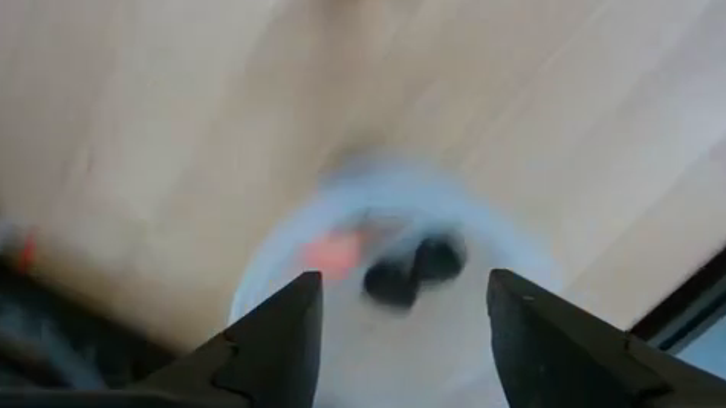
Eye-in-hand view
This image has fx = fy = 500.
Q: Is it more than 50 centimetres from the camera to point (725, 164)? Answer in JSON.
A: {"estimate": false}
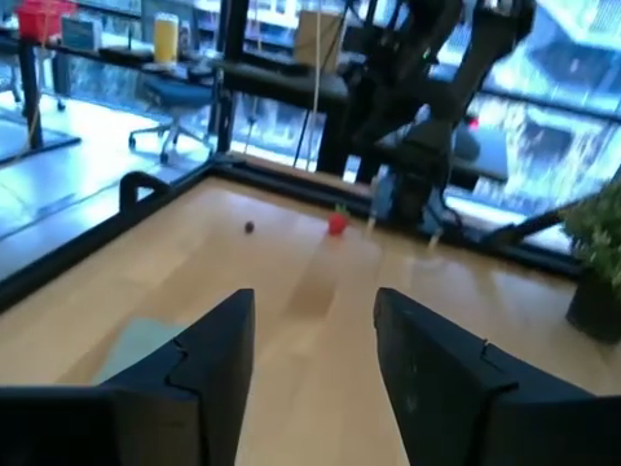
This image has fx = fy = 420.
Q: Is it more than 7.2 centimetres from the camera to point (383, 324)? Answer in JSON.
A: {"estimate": true}
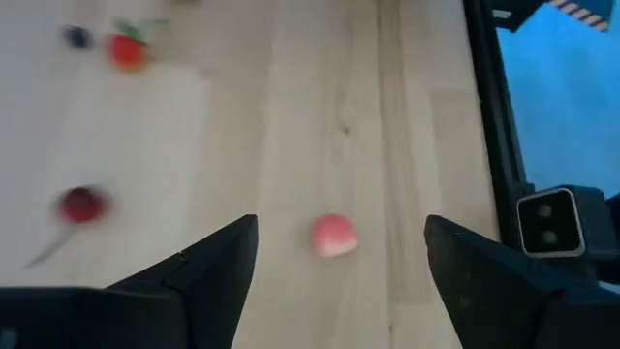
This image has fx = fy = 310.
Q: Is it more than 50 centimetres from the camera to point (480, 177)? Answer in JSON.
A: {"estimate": false}
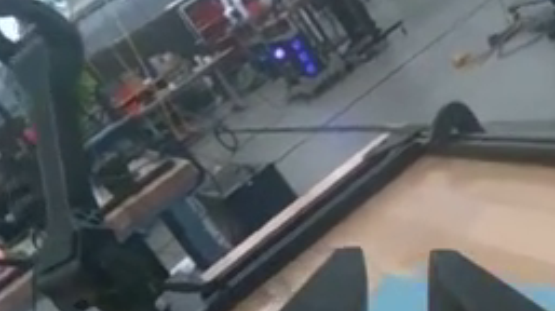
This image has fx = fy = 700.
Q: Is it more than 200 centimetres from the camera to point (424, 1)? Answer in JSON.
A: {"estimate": true}
